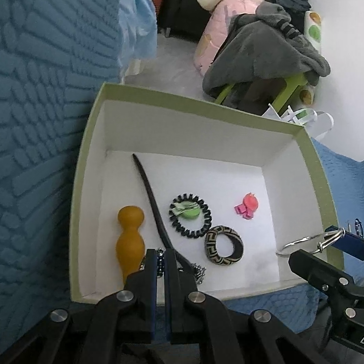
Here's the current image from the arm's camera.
What's the z-distance of the black stick at pixel (152, 208) from the camera? A rough figure will do. About 236 mm.
Calculate the distance from the green box at pixel (315, 159) to the spot at (22, 63). A rough figure will do. It's about 278 mm.
What's the z-distance of the orange peg at pixel (130, 238) from the camera? A rough figure will do. Its depth is about 199 mm.
What distance is the spot at (91, 347) from the camera at? A rough figure will do. That's 44 mm.
What distance separates the green box at pixel (315, 159) from the camera? A rough figure will do. The camera is 217 mm from the green box at pixel (315, 159).
Compute the norm of the vector from the black stick at pixel (152, 208) to the spot at (91, 347). A rough figure will do. Best guess: 193 mm.
What's the range from the camera to the spot at (220, 237)? A rough figure will do. 250 mm or so.
